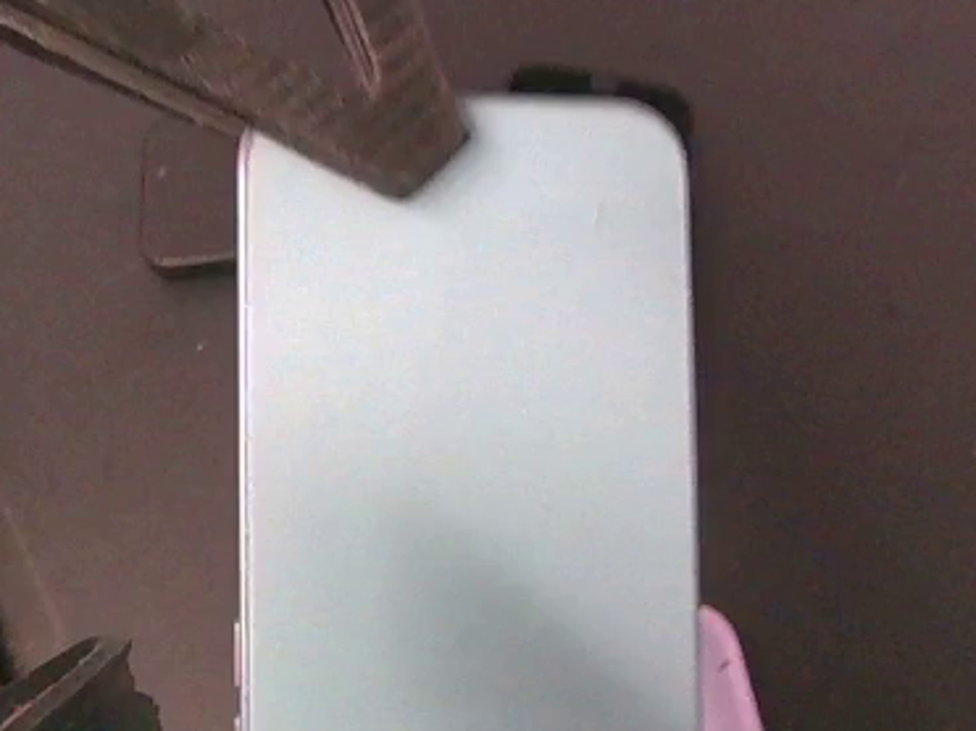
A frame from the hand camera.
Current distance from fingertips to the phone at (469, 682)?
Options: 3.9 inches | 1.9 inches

1.9 inches

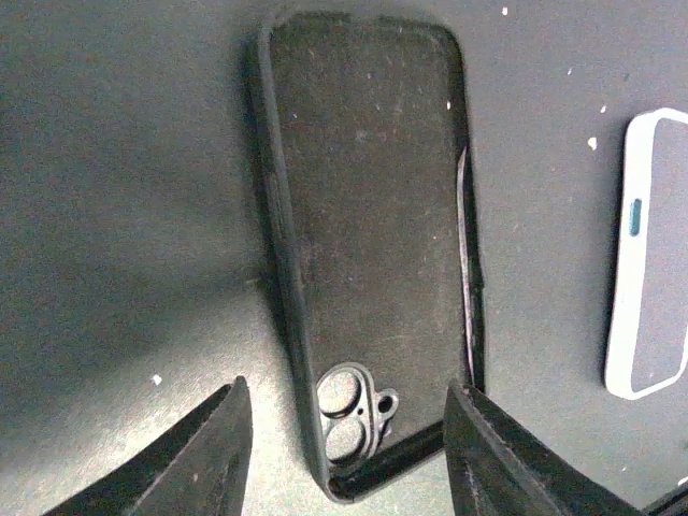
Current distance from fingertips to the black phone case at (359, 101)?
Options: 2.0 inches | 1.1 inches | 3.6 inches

3.6 inches

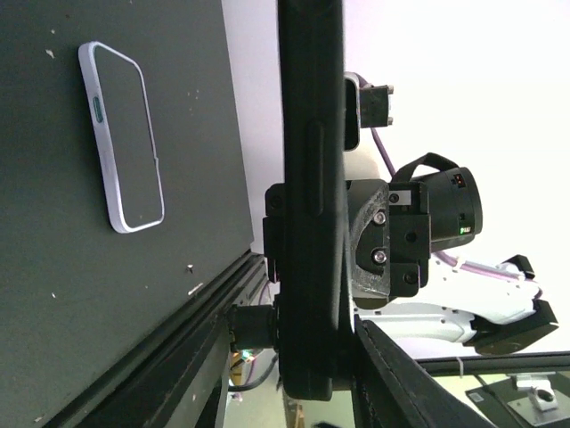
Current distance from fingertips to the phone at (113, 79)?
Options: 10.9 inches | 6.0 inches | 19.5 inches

10.9 inches

